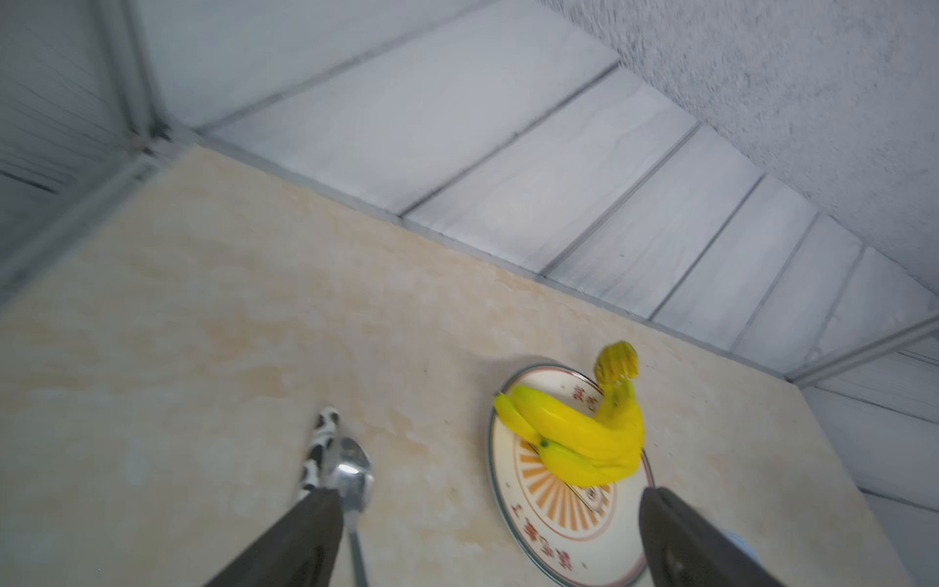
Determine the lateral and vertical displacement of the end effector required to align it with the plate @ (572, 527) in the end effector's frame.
83 mm right, 209 mm down

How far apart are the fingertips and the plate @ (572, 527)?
roughly 255 mm

